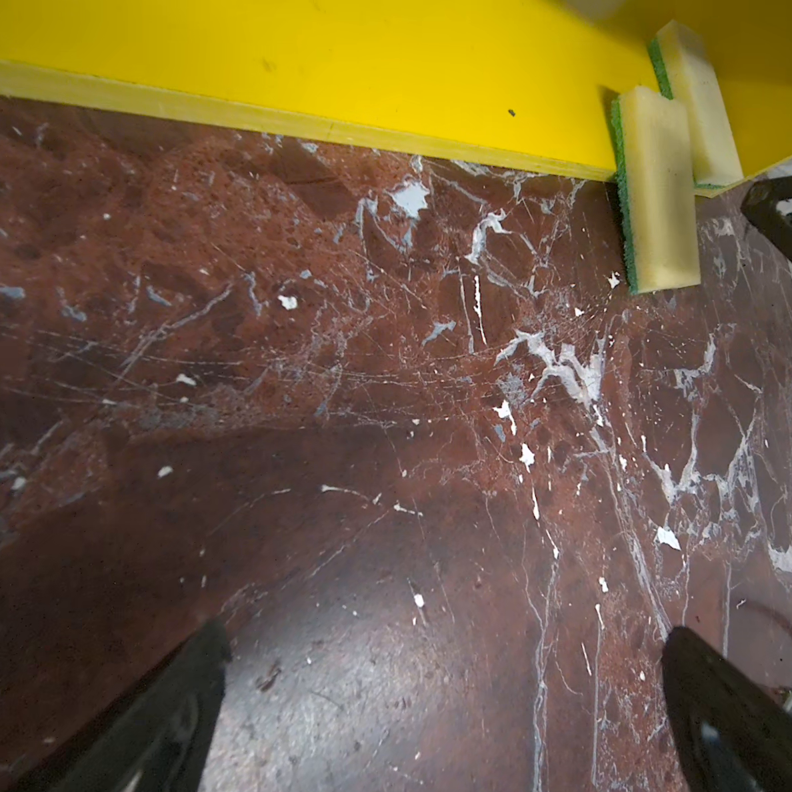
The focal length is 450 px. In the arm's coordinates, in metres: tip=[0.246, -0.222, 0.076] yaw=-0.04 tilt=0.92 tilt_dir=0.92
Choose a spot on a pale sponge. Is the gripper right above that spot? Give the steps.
Pale sponge: pixel (647, 118)
Spot straight below the gripper: (310, 607)
Gap right in the image ≈ 0.183 m
Gap up in the image ≈ 0.254 m
Image right, in the arm's axes = (cos(yaw), sin(yaw)) = (cos(-0.04), sin(-0.04)) = (0.999, -0.040)
Image up, in the arm's axes = (-sin(yaw), cos(yaw)) = (0.040, 0.999)
Move = gap right × image right + gap up × image up = 0.183 × (0.999, -0.040) + 0.254 × (0.040, 0.999) = (0.193, 0.246) m
New position = tip + move = (0.246, -0.222) + (0.193, 0.246) = (0.439, 0.024) m
Length of the move = √(0.193² + 0.246²) = 0.313 m
Lined up (within 0.02 m)? 0.313 ≥ 0.02, so no
